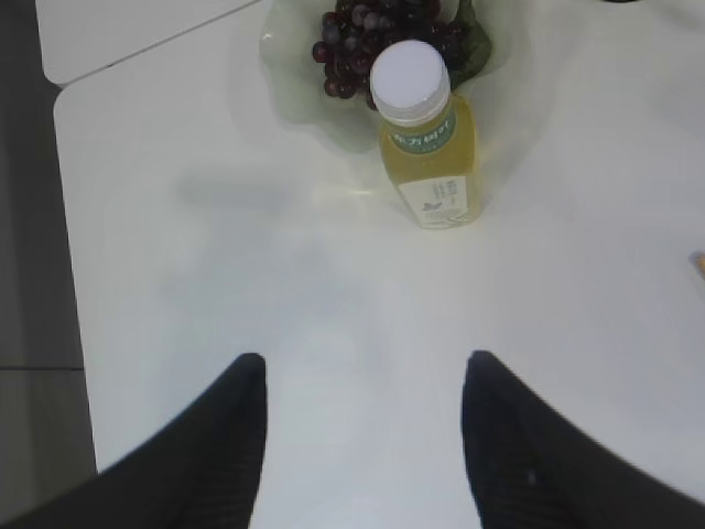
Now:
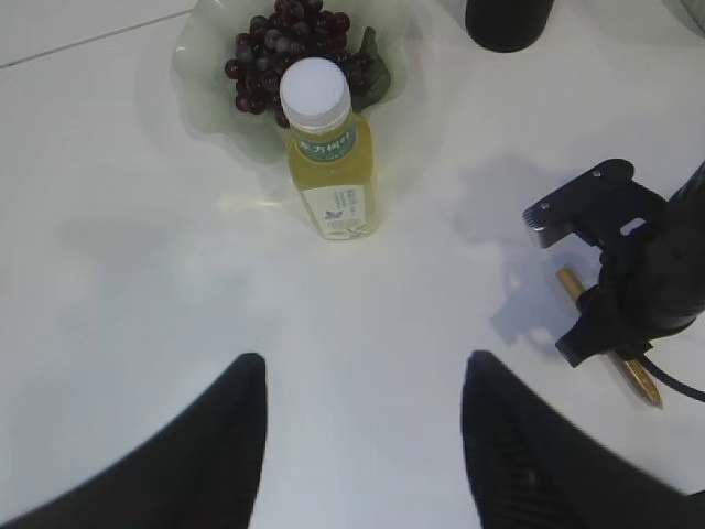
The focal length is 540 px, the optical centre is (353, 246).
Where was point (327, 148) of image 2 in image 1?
[424, 139]
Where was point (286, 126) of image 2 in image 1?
[377, 112]
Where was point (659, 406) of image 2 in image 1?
out of view
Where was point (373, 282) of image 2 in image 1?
[477, 274]
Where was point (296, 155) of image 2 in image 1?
[390, 148]
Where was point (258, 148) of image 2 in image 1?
[349, 135]
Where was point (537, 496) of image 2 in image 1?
on the gripper
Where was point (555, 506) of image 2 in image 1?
on the gripper
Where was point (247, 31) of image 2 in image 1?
[333, 9]
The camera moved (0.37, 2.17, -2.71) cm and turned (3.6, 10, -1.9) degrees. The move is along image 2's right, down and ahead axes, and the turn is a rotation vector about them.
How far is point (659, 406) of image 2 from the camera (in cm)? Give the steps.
In image 1: out of view, so can't triangulate
Estimated depth ≈ 43.3 cm
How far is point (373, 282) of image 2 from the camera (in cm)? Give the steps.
In image 1: (477, 274)
Lens distortion: small
With the camera's turn undone = (477, 274) rotated by (-3.6, -10, 1.9) degrees = (380, 310)
Parallax in y = 310 - 282 = 28 px
Pixels from centre = 310 - 246 = 64 px
Depth = (focal length * move down - pixels from centre * move ahead) / parallax = (540 * 2.17 - 64 * (-2.71)) / 28 = (1171.8 - (-173.44)) / 28 = 1345.24 / 28 = 48.0 cm
